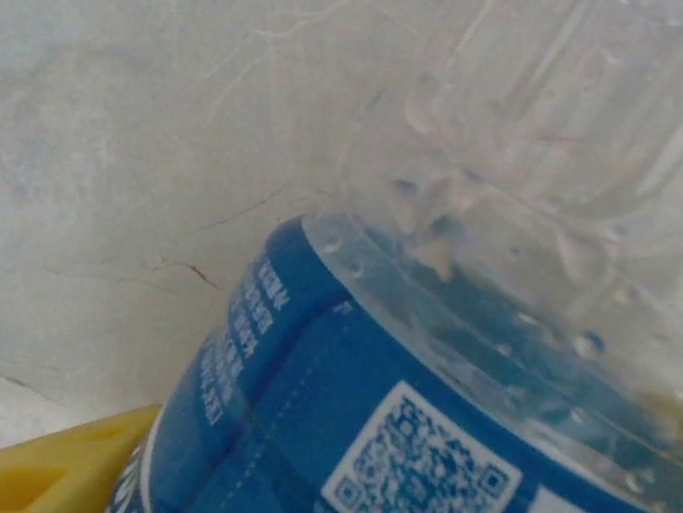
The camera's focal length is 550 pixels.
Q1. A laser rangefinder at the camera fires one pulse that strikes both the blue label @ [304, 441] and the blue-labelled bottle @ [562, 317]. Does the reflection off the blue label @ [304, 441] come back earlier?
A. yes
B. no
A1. A.

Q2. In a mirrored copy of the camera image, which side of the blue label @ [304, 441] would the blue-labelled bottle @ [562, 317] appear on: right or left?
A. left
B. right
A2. A.

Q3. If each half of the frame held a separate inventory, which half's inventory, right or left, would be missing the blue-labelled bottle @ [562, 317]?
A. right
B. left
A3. B.

